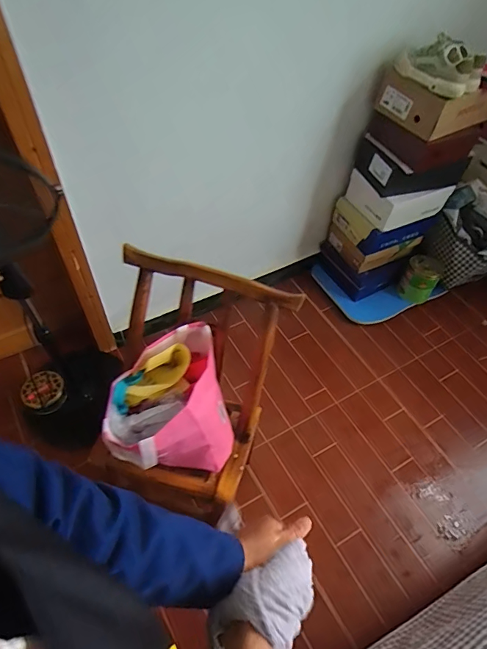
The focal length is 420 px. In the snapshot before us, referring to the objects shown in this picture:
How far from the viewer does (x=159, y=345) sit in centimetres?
93.6

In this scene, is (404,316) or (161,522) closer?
(161,522)

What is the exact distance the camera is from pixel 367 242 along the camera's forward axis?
1.555 metres

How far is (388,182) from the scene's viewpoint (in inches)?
53.80

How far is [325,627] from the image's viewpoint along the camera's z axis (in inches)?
44.60

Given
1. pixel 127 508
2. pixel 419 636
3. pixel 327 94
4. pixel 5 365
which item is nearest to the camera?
pixel 127 508

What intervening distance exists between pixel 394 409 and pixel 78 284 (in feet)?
3.766

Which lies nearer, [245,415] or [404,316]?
[245,415]

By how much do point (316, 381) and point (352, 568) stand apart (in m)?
0.612

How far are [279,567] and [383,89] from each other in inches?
52.69

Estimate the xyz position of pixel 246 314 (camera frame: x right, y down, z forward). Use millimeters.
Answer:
(12, -40, 1682)

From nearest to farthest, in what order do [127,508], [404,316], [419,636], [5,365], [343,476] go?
[127,508], [419,636], [343,476], [5,365], [404,316]

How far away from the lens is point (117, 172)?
1031 mm

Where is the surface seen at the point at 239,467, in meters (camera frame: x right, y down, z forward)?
(-0.011, 0.352, 1.012)

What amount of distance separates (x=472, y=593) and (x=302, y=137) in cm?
120.7

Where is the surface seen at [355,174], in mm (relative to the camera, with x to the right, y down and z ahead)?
(399, -530, 1500)

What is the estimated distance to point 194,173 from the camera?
1070 mm

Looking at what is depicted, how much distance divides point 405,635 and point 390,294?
1.229 metres

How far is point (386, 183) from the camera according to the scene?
1.371 meters

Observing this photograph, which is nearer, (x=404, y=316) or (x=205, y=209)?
(x=205, y=209)

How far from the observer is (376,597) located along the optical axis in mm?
1151

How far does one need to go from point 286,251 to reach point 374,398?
25.27 inches

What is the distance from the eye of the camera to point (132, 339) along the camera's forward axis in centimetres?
160.2
